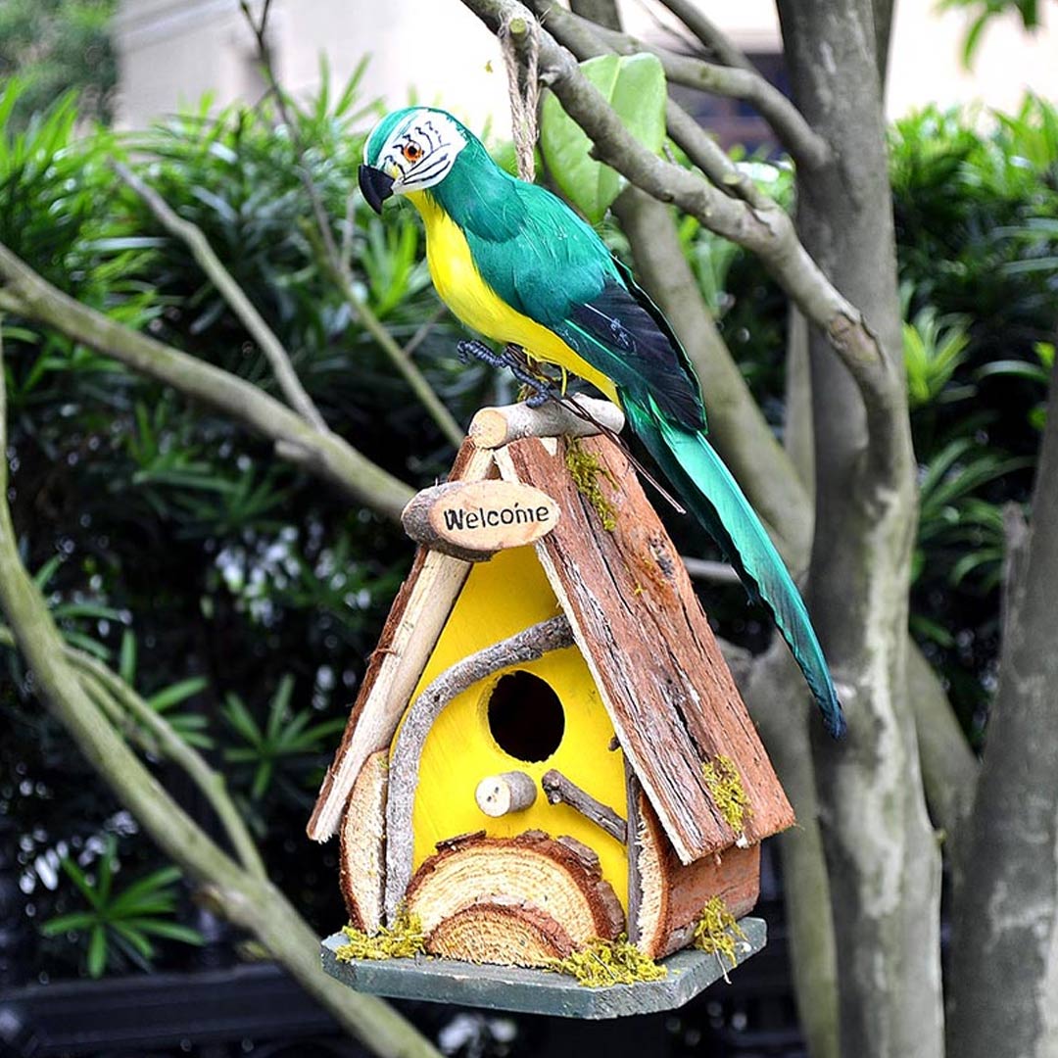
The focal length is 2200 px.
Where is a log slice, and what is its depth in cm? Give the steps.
Position in the image: (513, 898)
Endpoints: (408, 896), (619, 902)
Size in the image = sqrt((619 - 408)**2 + (902 - 896)**2) = 211 px
Real size ~ 9.1 cm
Distance from the camera = focal length * real size / size in the image = 2200 * 9.1 / 211 = 94.9 cm
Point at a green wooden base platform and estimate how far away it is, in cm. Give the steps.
Position in the image: (536, 982)
Endpoints: (332, 976), (764, 943)
Size in the image = sqrt((764 - 332)**2 + (976 - 943)**2) = 433 px
Real size ~ 18.3 cm
Distance from the camera = focal length * real size / size in the image = 2200 * 18.3 / 433 = 93.0 cm
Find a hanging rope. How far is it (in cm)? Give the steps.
Position in the image: (523, 88)
Endpoints: (518, 16), (529, 181)
Size in the image = sqrt((529 - 518)**2 + (181 - 16)**2) = 165 px
Real size ~ 6.8 cm
Distance from the camera = focal length * real size / size in the image = 2200 * 6.8 / 165 = 90.7 cm
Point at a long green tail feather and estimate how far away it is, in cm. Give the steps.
Position in the image: (739, 540)
Endpoints: (624, 394), (843, 730)
Size in the image = sqrt((843 - 624)**2 + (730 - 394)**2) = 401 px
Real size ~ 16.1 cm
Distance from the camera = focal length * real size / size in the image = 2200 * 16.1 / 401 = 88.3 cm
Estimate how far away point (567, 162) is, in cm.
99.5
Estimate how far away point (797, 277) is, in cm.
103.5
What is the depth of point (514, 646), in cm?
95.2
